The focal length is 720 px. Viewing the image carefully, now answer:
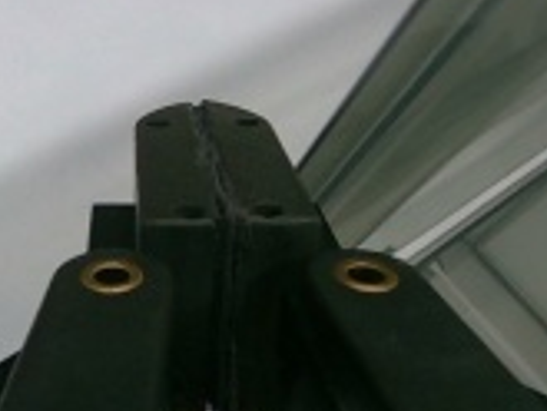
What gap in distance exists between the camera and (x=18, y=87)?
19.9 centimetres

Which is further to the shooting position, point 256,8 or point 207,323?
point 256,8

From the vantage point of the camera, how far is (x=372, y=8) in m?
0.26

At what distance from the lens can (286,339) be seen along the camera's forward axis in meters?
0.09

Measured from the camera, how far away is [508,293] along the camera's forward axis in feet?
0.67

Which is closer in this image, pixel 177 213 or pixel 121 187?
pixel 177 213

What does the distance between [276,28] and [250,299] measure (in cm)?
16.8

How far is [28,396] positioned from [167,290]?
0.068ft

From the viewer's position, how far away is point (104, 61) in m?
0.21

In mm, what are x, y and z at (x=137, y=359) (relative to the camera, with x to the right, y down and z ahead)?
(-12, 14, 64)

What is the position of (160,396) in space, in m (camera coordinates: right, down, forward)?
(-0.010, 0.016, 0.062)

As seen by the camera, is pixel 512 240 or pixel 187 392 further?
pixel 512 240

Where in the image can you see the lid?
(542, 14)

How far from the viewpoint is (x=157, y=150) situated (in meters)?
0.10

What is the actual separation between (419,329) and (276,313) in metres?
0.02

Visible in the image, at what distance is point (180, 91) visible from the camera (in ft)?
0.71

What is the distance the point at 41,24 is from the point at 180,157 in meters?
0.14

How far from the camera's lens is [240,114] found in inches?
4.66
